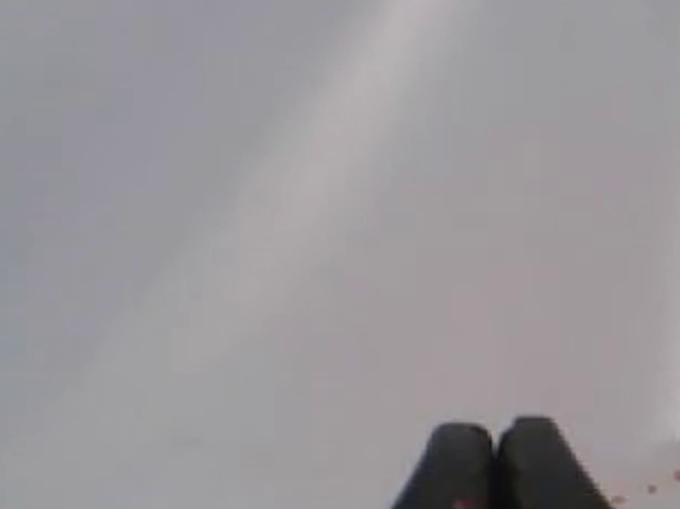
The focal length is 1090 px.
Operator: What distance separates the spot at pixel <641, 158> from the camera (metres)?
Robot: 0.629 m
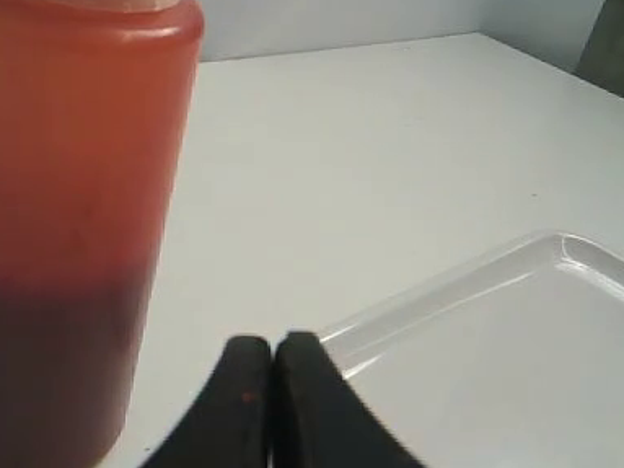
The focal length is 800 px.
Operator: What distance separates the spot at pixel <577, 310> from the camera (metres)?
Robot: 0.446 m
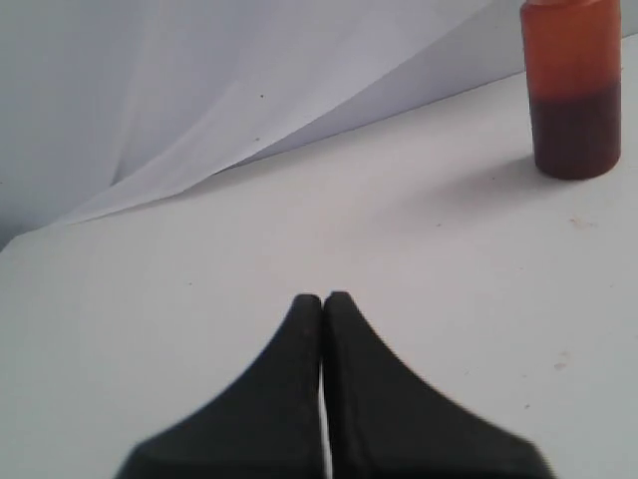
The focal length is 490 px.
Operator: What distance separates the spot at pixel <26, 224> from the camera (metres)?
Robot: 0.751 m
